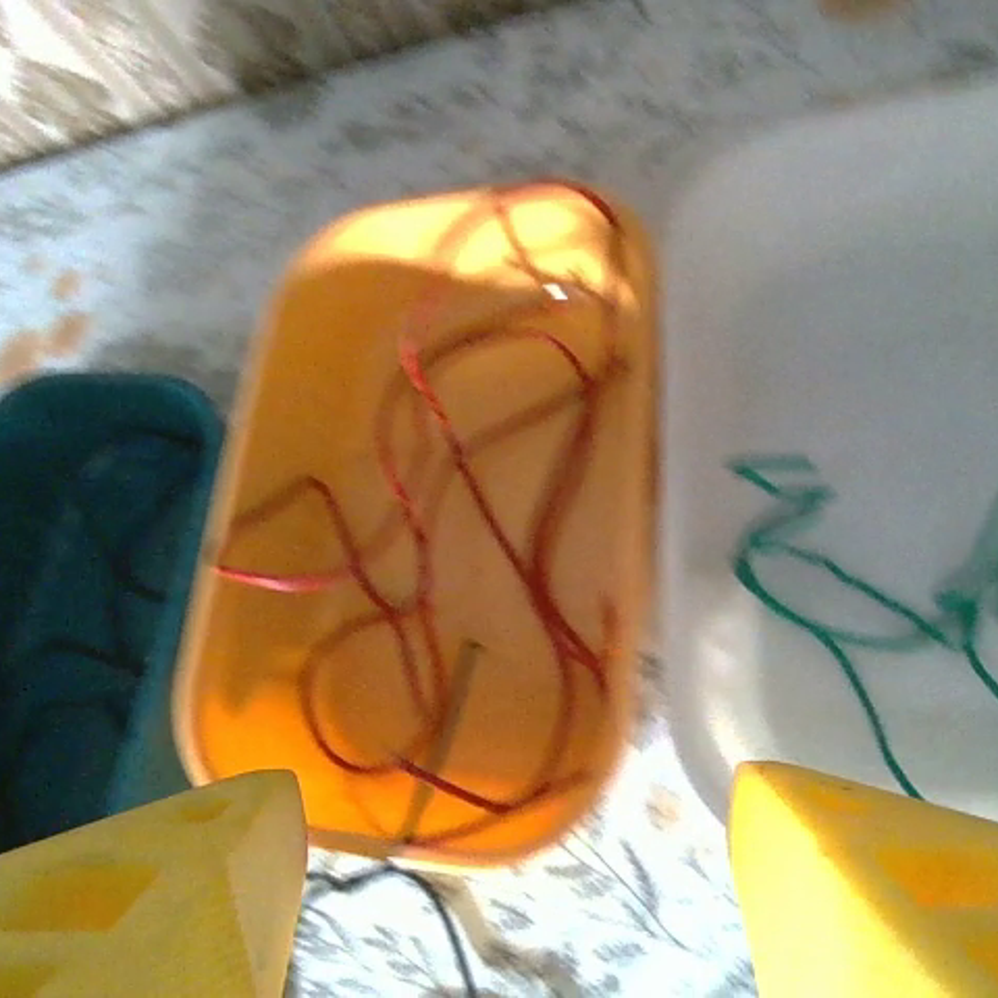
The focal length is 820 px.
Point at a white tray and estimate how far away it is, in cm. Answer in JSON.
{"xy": [834, 271], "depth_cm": 32.2}
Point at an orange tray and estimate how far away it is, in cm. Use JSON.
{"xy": [283, 375], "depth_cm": 33.7}
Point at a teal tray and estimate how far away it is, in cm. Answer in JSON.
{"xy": [23, 603], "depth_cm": 40.5}
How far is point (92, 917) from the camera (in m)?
0.067
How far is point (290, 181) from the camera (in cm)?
45.5
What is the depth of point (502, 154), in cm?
40.7
